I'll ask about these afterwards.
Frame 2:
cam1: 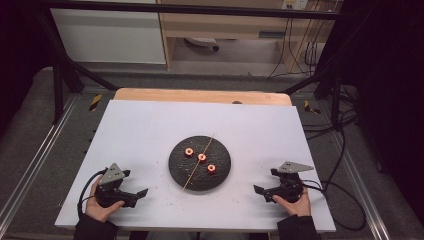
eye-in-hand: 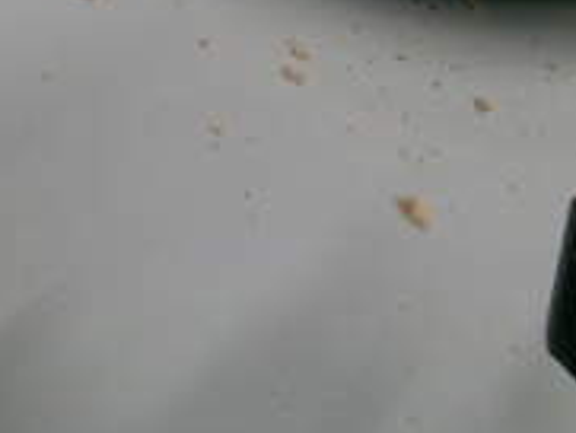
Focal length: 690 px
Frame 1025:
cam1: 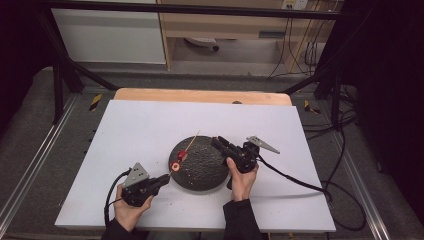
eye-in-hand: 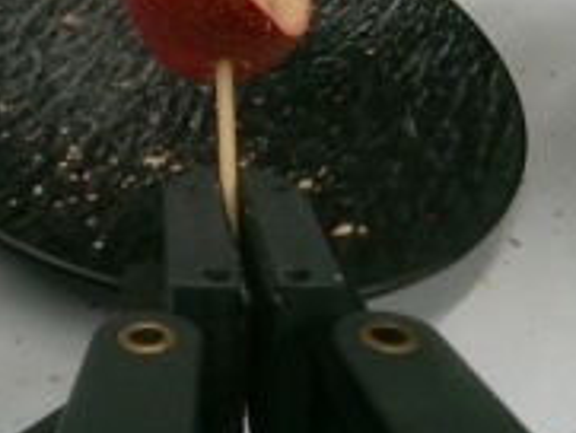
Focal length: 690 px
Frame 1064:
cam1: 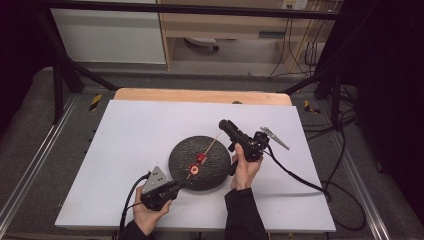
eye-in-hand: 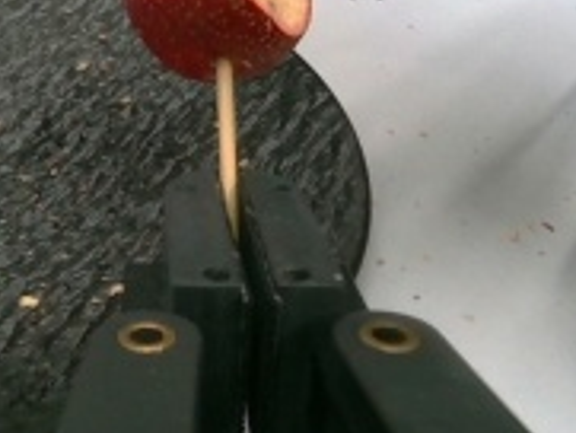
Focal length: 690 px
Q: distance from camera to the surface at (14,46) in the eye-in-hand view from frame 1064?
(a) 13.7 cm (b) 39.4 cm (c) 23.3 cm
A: (c)
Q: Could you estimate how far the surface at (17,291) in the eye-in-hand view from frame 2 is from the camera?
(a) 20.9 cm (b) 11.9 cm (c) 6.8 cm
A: (b)
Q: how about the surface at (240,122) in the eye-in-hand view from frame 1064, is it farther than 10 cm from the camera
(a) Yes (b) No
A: (a)
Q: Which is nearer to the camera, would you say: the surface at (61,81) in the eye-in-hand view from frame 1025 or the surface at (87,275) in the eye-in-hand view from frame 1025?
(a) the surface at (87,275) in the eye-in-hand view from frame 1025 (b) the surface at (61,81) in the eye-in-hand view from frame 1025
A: (a)
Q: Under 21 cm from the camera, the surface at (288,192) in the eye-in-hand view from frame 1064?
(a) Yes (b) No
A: (a)
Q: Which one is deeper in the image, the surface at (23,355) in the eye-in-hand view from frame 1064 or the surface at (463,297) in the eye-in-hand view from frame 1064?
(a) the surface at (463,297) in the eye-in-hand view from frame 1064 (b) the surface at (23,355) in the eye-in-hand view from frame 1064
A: (a)
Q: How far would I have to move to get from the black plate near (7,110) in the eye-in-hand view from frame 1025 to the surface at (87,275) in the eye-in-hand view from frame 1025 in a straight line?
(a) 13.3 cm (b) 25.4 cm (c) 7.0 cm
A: (c)
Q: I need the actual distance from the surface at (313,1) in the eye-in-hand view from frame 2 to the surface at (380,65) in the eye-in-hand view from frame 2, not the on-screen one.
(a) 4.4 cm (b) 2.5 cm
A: (b)
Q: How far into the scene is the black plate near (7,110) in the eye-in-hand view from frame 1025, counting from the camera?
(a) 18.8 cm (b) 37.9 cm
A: (a)
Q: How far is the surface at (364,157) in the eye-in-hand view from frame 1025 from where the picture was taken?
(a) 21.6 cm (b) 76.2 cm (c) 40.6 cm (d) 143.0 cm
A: (a)
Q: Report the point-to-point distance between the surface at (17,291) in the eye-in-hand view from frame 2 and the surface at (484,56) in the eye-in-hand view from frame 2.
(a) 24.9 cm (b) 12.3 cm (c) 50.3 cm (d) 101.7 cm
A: (b)
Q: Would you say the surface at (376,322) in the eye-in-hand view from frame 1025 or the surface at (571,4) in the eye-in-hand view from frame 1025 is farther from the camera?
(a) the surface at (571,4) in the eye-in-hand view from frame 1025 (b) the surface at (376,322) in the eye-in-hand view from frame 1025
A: (a)
